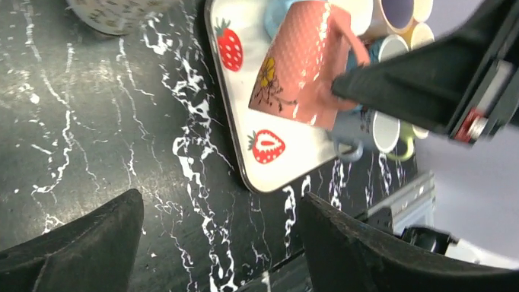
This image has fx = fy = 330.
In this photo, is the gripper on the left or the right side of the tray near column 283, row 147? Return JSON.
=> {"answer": "left"}
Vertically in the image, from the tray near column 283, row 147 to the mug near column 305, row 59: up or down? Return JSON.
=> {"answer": "up"}
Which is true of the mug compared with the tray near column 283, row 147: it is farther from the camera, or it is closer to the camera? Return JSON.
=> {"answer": "closer"}
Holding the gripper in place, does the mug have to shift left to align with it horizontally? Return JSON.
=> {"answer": true}
